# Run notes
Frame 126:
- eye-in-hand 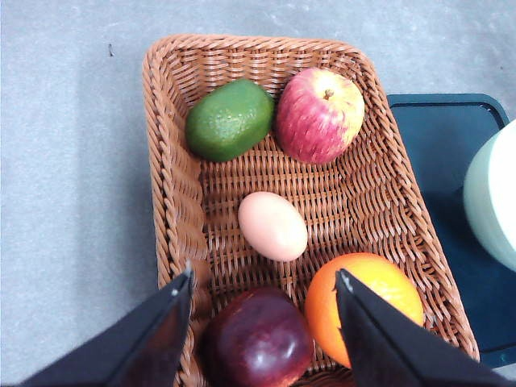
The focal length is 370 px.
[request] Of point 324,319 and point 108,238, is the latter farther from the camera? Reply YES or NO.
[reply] YES.
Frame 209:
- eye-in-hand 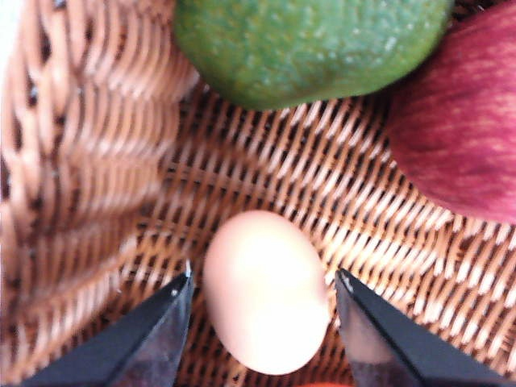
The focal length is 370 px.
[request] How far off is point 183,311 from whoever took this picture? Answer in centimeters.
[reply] 11
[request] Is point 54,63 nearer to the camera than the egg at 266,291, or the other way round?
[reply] point 54,63
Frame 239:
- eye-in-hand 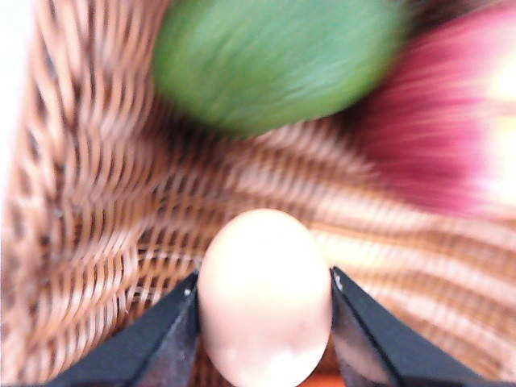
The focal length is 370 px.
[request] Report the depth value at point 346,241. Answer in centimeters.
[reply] 18
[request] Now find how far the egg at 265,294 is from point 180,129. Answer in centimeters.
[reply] 8
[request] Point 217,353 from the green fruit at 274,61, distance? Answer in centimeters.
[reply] 8
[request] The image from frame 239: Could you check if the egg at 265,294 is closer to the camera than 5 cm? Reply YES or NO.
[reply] NO.
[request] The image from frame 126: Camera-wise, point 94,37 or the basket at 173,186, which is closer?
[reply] basket at 173,186
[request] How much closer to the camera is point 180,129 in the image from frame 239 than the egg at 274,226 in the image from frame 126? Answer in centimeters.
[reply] 11
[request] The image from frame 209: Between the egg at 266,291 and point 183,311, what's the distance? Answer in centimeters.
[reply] 3
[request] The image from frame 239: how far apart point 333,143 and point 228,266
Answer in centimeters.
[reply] 9
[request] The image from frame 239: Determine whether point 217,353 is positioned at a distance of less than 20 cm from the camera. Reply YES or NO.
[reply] YES.
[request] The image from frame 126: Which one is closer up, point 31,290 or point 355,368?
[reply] point 355,368
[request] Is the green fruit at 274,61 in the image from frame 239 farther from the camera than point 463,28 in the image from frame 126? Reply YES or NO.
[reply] NO.
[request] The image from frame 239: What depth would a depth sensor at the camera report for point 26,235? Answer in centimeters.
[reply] 10
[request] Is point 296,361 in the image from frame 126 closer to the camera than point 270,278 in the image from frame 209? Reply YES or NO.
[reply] NO.
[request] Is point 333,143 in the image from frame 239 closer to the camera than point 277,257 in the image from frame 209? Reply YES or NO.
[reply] NO.
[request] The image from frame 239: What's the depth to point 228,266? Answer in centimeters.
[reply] 11
